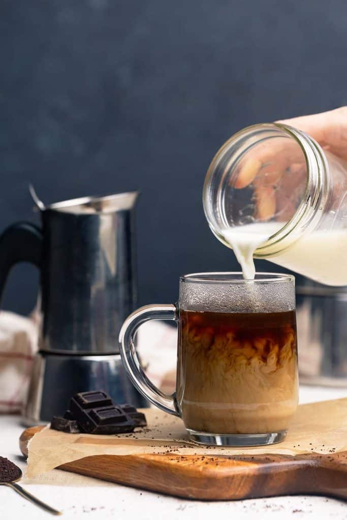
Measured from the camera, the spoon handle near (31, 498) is 73.4 cm away.
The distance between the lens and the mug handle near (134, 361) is 83.1 cm.
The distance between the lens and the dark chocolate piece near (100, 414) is 84.7 cm.
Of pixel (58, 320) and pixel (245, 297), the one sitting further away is pixel (58, 320).
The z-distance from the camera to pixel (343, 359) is 111.1 cm.
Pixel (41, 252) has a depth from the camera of 97.5 cm.
